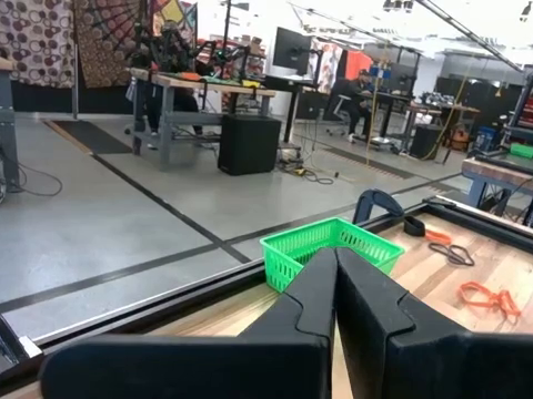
- forward fingertip travel left to the green basket at (281, 255): 25 cm
- the green basket at (281, 255) left/right from fingers: left 4 cm
